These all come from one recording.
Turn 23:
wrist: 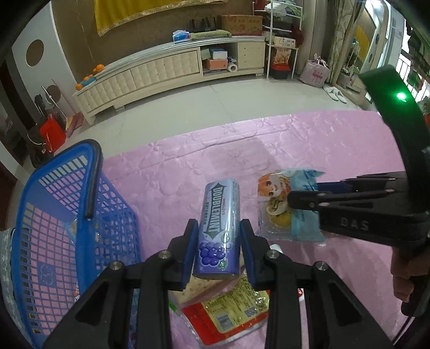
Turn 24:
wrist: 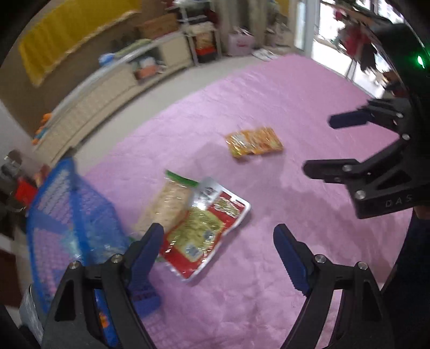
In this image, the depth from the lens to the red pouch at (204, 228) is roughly 21.5 centimetres.
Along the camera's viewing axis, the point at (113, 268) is 6.0 centimetres out.
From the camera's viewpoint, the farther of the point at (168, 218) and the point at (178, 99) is the point at (178, 99).
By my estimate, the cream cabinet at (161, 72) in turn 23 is 103.8 centimetres from the camera.
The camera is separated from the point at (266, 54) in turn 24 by 128.8 centimetres.
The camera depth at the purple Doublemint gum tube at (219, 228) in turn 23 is 10.8 centimetres.
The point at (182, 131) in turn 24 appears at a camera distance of 31.6 centimetres.
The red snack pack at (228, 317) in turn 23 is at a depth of 13.7 centimetres.
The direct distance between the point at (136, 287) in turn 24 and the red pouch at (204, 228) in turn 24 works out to 15.7 centimetres.
